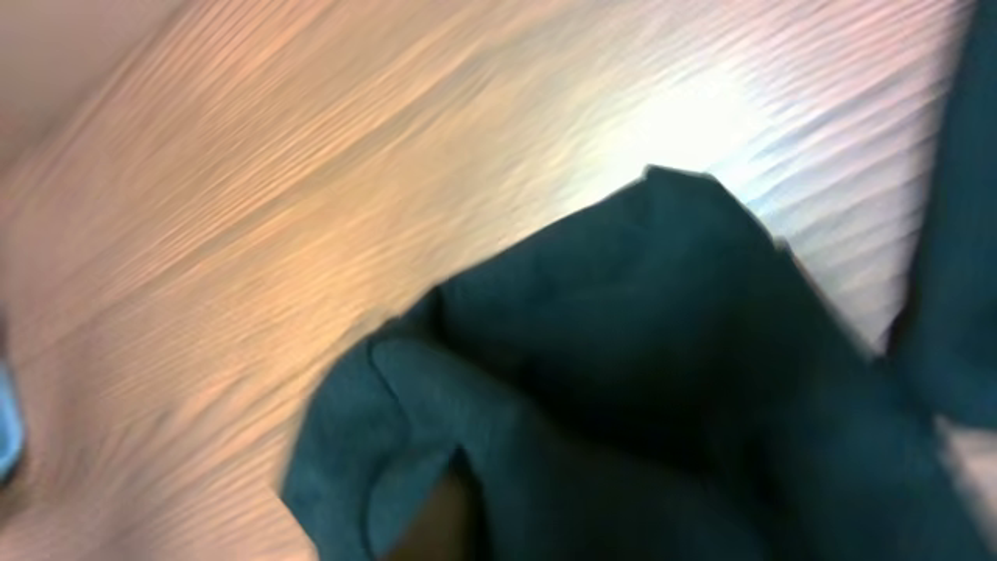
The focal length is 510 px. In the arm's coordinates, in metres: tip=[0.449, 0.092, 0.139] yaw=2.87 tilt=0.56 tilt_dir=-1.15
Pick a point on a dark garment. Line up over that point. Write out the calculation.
Dark garment: at (628, 368)
Spot straight below the gripper: (602, 364)
Offset right in the image ≈ 0.010 m
Offset up in the image ≈ -0.001 m
Image right, in the arm's axes = (cos(yaw), sin(yaw)) = (cos(2.87), sin(2.87)) = (-0.963, 0.268)
Image up, in the arm's axes = (-sin(yaw), cos(yaw)) = (-0.268, -0.963)
Move = offset right × image right + offset up × image up = 0.010 × (-0.963, 0.268) + (-0.001) × (-0.268, -0.963) = (-0.009, 0.004) m
Goal = tip + move = (0.449, 0.092) + (-0.009, 0.004) = (0.440, 0.096) m
Length of the move = √((-0.009)² + 0.004²) = 0.010 m
Lined up to begin with (within 0.02 m)? 0.010 < 0.02, so yes
